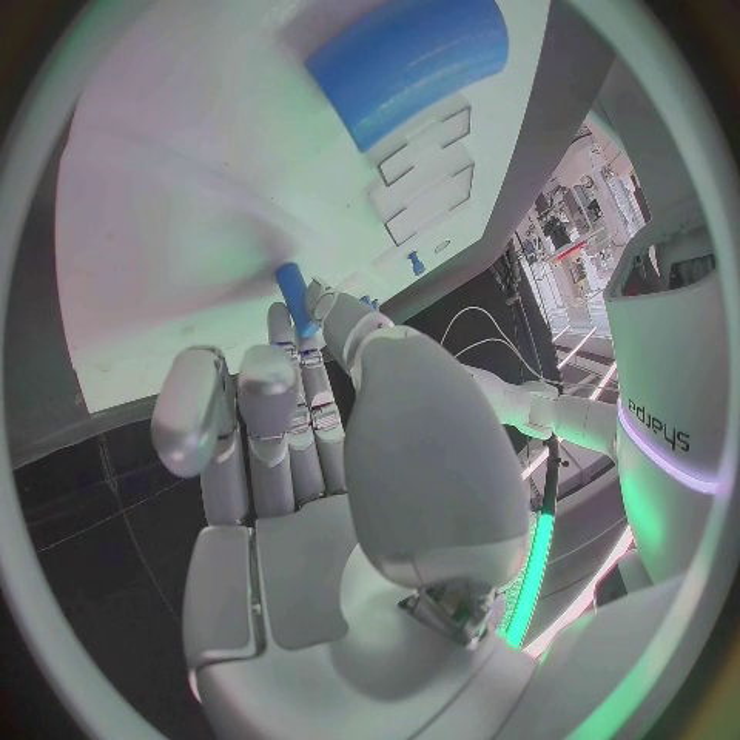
The actual distance between the spot at (339, 196) and the small blue peg @ (295, 298) is close to six centimetres.
The image puts the small blue peg @ (295, 298) at a depth of twelve centimetres.
Relative to the camera, the spot at (333, 248) sits at a depth of fifteen centimetres.
In camera coordinates, the spot at (467, 338) has a depth of sixty-eight centimetres.
The spot at (198, 259) sits eight centimetres from the camera.
The camera's distance to the spot at (506, 393) is greater than its distance to the spot at (224, 247) by thirty centimetres.
A string stretched from the spot at (333, 248) to the spot at (506, 393) would measure forty-three centimetres.
